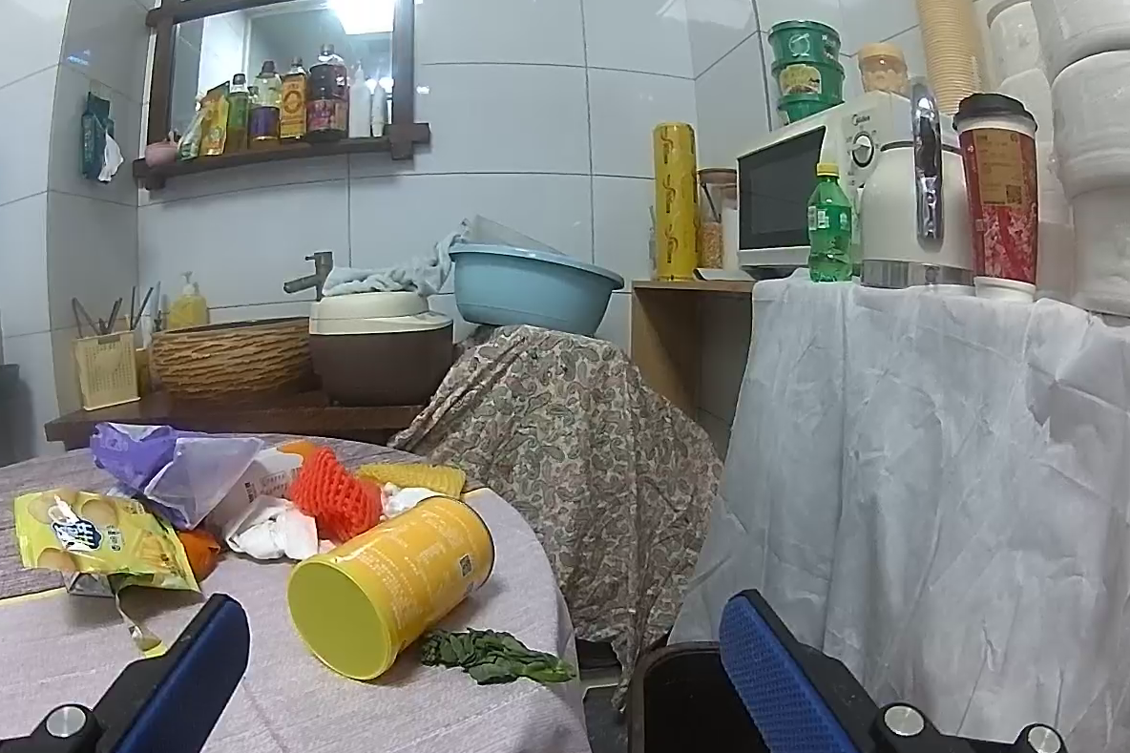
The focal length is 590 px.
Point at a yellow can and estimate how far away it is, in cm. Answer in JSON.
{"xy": [390, 580], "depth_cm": 28.1}
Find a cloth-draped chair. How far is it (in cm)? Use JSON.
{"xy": [568, 432], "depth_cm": 97.6}
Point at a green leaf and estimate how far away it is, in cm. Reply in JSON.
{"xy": [496, 654], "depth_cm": 29.6}
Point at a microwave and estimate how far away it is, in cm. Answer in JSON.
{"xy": [788, 195], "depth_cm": 80.5}
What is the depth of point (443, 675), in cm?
29.1
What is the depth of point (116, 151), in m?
1.03
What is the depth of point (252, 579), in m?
0.39
